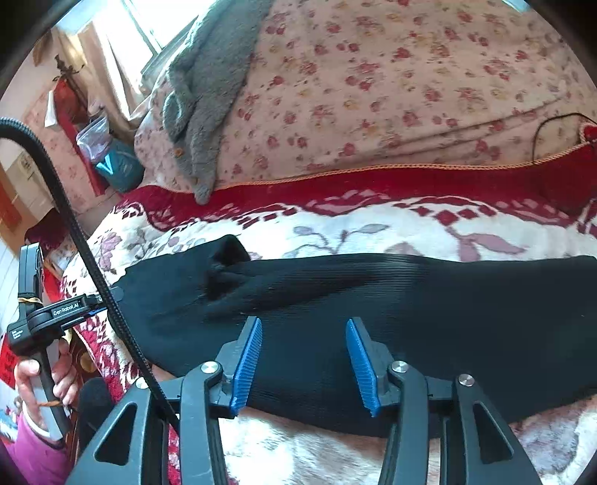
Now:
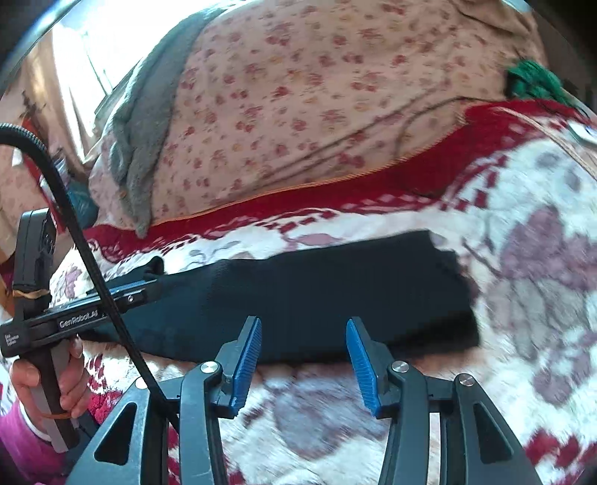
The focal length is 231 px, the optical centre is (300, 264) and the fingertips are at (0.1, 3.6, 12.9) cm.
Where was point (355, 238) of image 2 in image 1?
[536, 252]
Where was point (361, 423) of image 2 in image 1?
out of view
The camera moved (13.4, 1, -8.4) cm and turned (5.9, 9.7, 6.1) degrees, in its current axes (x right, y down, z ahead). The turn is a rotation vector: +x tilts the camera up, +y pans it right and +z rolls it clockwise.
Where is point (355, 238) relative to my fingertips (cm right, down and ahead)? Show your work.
In image 1: (536, 252)
Lens distortion: too large to triangulate
Depth by eye ~ 25.2 cm
Right of the camera ~ 6.2 cm
Down from the camera ~ -2.9 cm
From the fingertips = (right, down, depth) - fingertips = (6.2, -2.9, 25.2) - (0.1, 3.6, 12.9) = (6.1, -6.5, 12.3) cm
Between the fingers? no
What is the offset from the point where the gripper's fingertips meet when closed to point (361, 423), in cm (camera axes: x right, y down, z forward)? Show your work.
In image 1: out of view, so can't triangulate
Depth by eye ~ 12.2 cm
Right of the camera ~ 4.0 cm
Down from the camera ~ 10.5 cm
From the fingertips = (right, down, depth) - fingertips = (4.0, 10.5, 12.2) - (0.1, 3.6, 12.9) = (3.9, 6.9, -0.7) cm
Between the fingers? no
